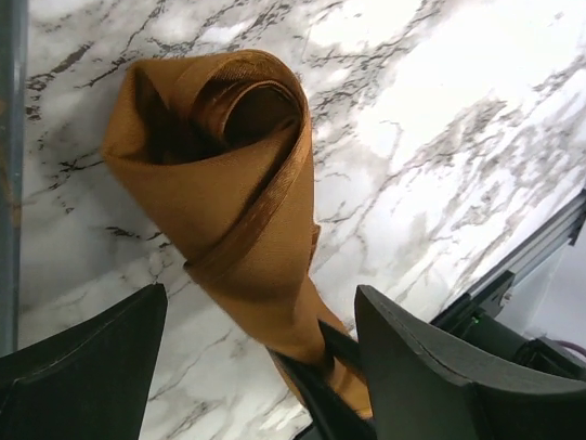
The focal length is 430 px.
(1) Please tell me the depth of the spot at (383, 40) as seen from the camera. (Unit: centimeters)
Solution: 20.0
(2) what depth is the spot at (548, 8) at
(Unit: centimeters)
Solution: 29.2
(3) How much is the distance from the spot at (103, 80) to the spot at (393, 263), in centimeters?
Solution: 23.5
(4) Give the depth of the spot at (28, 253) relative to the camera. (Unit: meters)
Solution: 0.132
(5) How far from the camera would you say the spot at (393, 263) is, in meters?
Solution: 0.308
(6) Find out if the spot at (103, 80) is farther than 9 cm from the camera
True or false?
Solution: true
